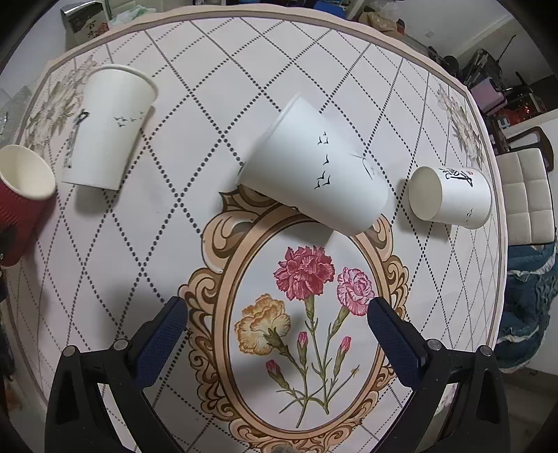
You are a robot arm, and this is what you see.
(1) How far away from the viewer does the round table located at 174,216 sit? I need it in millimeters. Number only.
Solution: 155
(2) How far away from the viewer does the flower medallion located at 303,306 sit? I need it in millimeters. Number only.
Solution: 170
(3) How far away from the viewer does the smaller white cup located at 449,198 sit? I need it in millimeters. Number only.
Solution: 147
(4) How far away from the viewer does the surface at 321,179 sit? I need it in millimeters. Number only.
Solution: 115
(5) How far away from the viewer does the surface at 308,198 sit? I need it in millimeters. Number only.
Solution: 125
